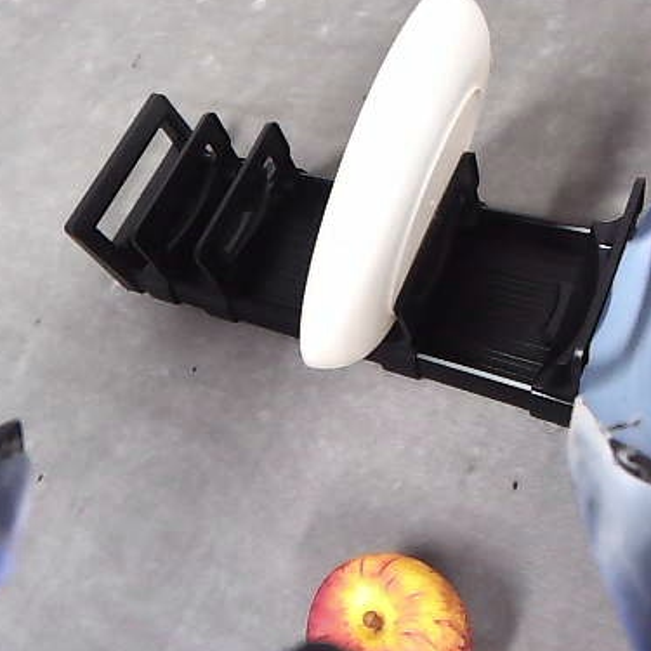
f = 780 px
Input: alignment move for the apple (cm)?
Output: Right by 3.4cm / down by 18.0cm
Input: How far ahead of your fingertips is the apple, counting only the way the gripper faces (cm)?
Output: 15.5cm
